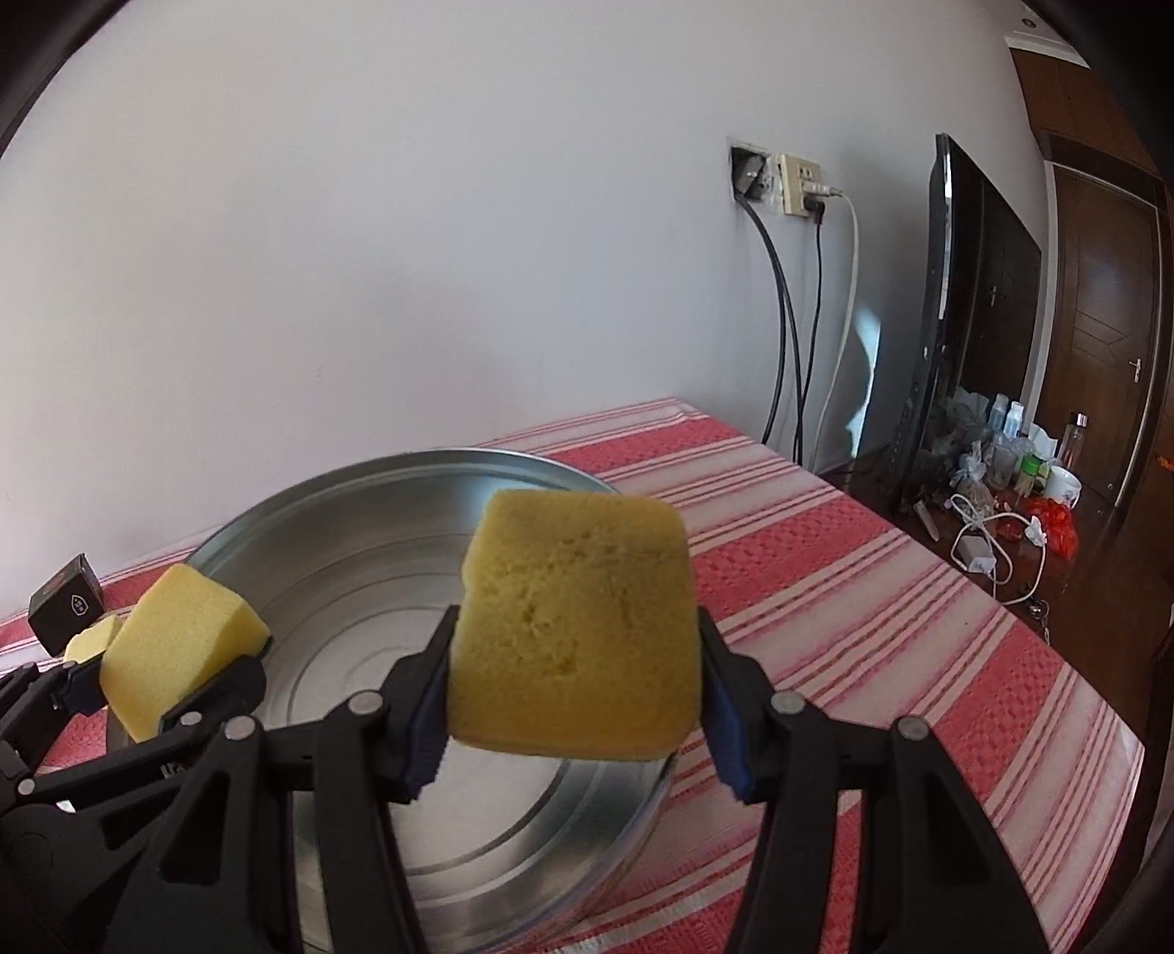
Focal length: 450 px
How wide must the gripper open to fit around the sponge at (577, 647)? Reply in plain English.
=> A gripper closing on the sponge at (577, 647) needs an opening of about 0.053 metres.
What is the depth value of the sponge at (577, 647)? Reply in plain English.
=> Looking through the camera, the sponge at (577, 647) is about 0.091 metres away.
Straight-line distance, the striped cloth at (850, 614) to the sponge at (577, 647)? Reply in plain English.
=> The 3D distance between the striped cloth at (850, 614) and the sponge at (577, 647) comes to 0.192 metres.
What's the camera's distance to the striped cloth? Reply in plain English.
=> The striped cloth lies at roughly 0.207 metres from the camera.
